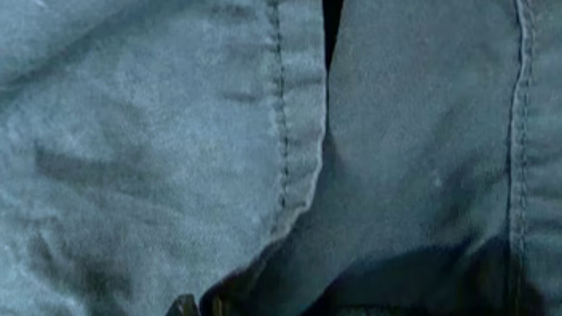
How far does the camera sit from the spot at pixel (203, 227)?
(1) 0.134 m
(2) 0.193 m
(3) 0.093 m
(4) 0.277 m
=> 1
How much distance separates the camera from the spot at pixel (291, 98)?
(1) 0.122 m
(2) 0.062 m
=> 1
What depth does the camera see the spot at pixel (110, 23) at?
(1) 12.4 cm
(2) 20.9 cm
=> 1
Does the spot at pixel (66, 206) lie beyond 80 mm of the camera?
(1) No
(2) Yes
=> 2
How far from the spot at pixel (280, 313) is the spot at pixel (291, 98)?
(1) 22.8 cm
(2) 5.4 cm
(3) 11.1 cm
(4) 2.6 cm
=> 2
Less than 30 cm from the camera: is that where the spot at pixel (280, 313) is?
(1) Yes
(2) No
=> 1
